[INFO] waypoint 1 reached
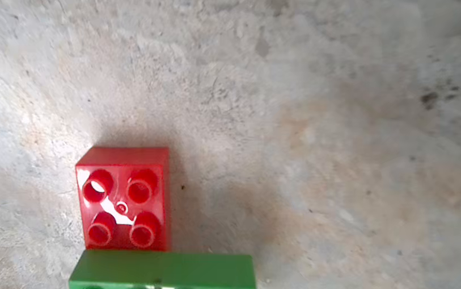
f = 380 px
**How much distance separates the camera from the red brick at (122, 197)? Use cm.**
Roughly 13 cm

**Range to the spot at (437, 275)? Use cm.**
Roughly 17 cm

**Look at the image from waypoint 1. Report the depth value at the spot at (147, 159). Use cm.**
Roughly 13 cm

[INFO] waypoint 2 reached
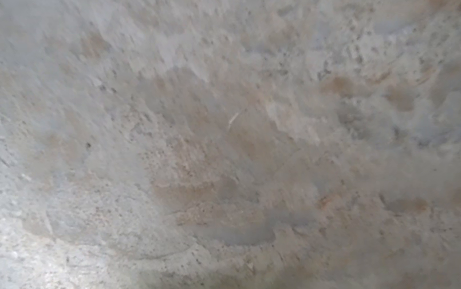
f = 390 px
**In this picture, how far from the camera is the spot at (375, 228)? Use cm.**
Roughly 12 cm

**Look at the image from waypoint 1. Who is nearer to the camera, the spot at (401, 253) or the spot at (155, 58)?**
The spot at (155, 58)

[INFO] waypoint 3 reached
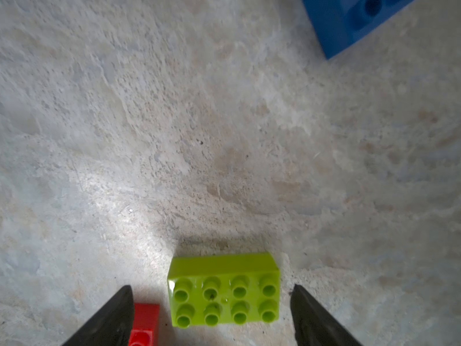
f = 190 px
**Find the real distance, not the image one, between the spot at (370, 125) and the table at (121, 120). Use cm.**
Roughly 15 cm

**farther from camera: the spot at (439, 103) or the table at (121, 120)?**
The spot at (439, 103)

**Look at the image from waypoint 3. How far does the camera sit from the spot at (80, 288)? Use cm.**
Roughly 12 cm

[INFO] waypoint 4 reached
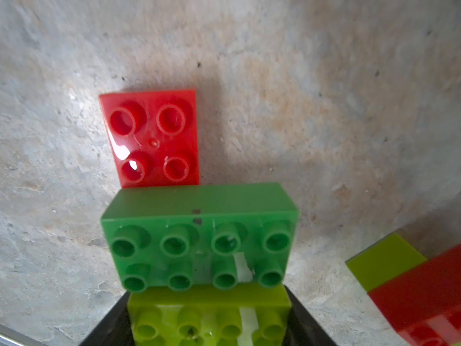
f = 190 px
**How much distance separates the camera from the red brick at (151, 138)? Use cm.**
Roughly 7 cm

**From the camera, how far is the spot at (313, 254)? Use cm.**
Roughly 13 cm

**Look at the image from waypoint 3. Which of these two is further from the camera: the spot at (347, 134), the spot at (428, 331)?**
The spot at (428, 331)

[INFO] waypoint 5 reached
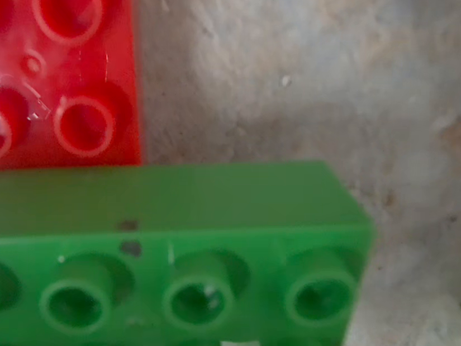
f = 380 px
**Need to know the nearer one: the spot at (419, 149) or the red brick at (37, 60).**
The red brick at (37, 60)

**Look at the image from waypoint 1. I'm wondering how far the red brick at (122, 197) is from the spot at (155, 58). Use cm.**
Roughly 5 cm

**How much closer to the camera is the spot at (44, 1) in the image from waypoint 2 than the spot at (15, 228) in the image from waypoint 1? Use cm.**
5 cm

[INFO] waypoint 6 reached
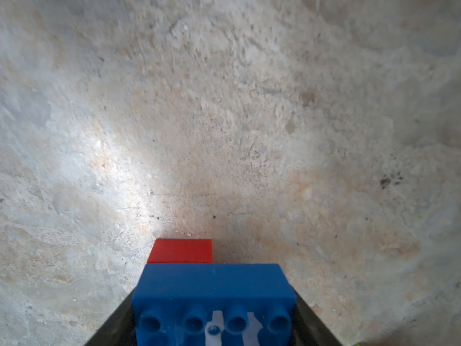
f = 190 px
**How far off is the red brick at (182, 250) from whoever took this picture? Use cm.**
Roughly 10 cm

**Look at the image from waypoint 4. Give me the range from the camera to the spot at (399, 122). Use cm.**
Roughly 10 cm

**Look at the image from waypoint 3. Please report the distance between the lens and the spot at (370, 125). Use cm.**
Roughly 13 cm

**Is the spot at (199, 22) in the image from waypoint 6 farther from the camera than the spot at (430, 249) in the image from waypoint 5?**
No

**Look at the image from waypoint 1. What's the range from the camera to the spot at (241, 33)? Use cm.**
Roughly 14 cm

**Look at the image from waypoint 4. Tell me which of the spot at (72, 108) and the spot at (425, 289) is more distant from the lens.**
The spot at (425, 289)

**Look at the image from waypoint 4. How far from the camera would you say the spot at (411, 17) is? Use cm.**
Roughly 8 cm

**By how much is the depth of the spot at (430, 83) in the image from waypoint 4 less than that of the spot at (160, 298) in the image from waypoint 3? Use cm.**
3 cm

